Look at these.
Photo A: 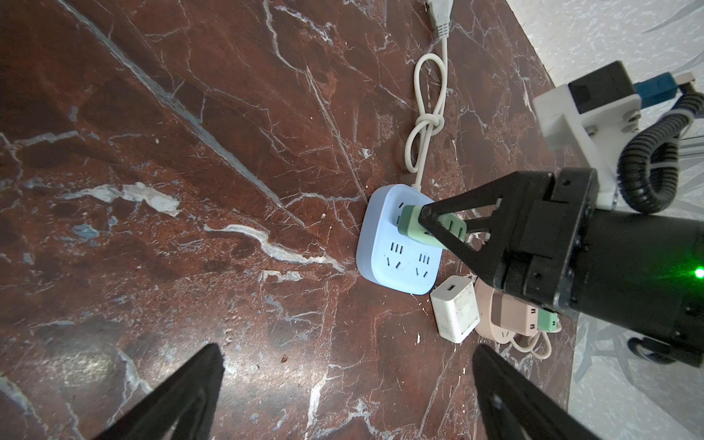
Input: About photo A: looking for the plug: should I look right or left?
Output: right
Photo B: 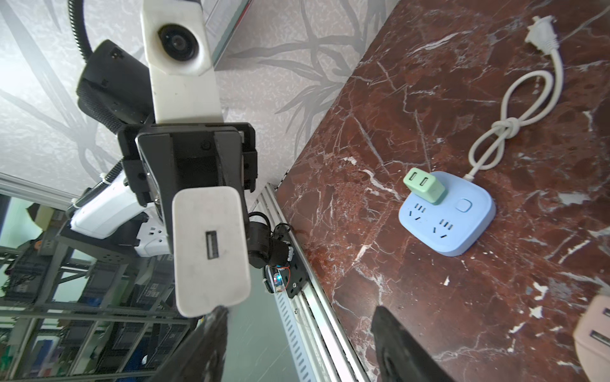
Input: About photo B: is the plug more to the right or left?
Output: left
